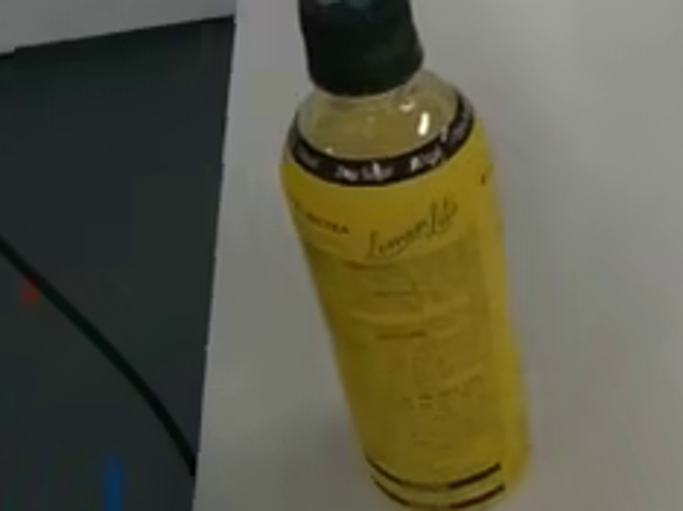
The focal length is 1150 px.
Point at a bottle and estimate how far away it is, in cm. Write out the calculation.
Location: (395, 205)
Edges: (310, 268), (497, 212)
Size in pixels = sqrt((497 - 310)**2 + (268 - 212)**2) = 195 px
Physical size ~ 5.9 cm
Depth = focal length * physical size / size in pixels = 1150 * 5.9 / 195 = 34.8 cm
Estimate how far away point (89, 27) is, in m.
1.974
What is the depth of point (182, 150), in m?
1.813
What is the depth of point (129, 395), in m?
1.483
